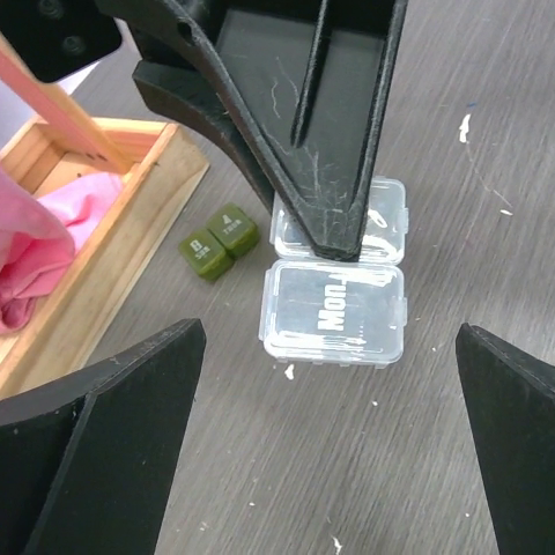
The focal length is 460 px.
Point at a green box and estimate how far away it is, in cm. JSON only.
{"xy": [202, 251], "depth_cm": 35.2}
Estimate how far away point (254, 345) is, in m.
0.32
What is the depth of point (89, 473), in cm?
7.9
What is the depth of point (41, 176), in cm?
51.2
